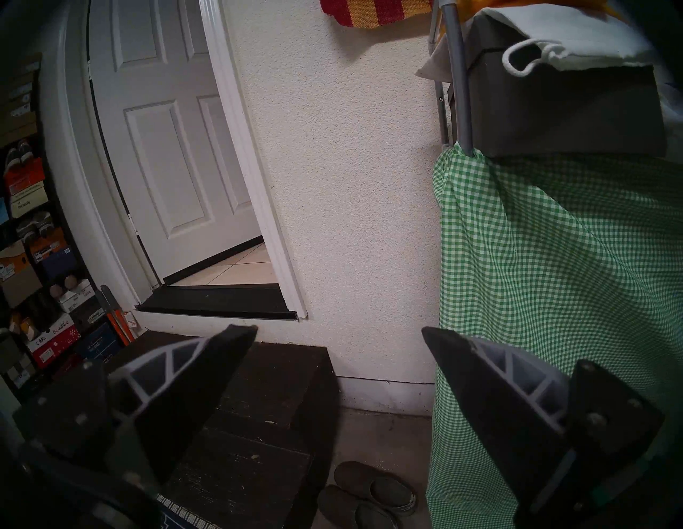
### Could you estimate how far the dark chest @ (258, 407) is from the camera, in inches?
roughly 25.9 in

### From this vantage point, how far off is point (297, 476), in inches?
roughly 24.6 in

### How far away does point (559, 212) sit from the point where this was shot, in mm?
roughly 191 mm

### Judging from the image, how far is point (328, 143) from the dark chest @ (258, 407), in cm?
roughly 67.8 cm

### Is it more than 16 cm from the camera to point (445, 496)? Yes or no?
yes

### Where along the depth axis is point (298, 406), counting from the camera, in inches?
roughly 25.2 in

